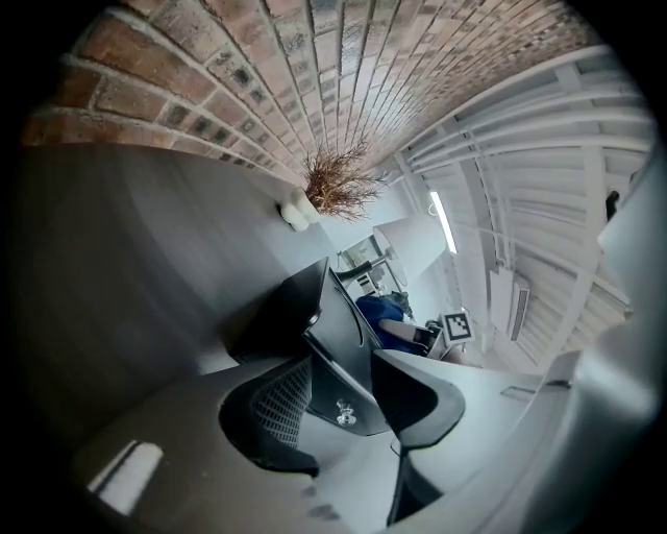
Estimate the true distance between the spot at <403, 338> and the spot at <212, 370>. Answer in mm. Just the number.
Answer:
293
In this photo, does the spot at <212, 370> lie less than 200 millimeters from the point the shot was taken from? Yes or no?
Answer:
yes
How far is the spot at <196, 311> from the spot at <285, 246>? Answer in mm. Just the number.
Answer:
232
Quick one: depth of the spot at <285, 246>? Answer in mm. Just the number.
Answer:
316
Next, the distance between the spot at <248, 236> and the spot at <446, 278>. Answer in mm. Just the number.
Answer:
4338
